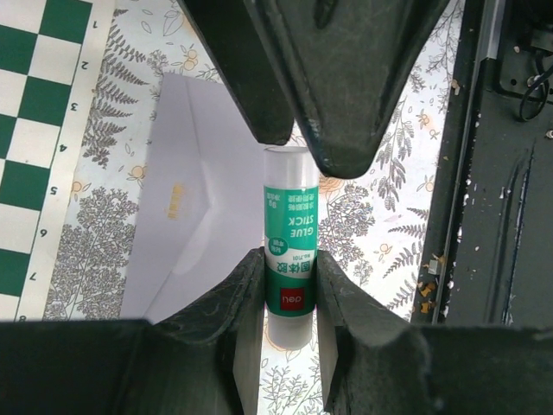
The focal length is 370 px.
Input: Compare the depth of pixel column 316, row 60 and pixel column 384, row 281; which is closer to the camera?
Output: pixel column 316, row 60
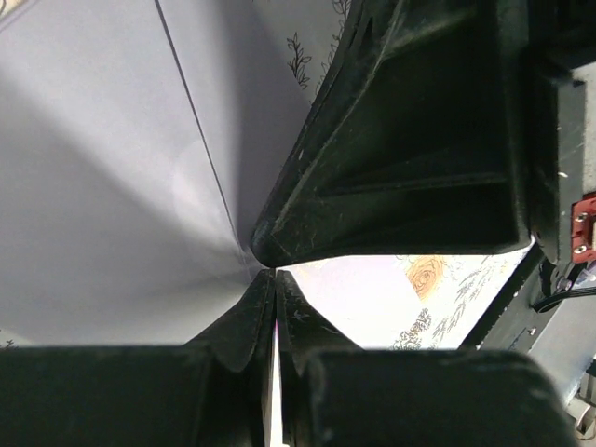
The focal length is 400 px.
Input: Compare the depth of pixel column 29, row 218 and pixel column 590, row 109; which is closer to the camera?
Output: pixel column 590, row 109
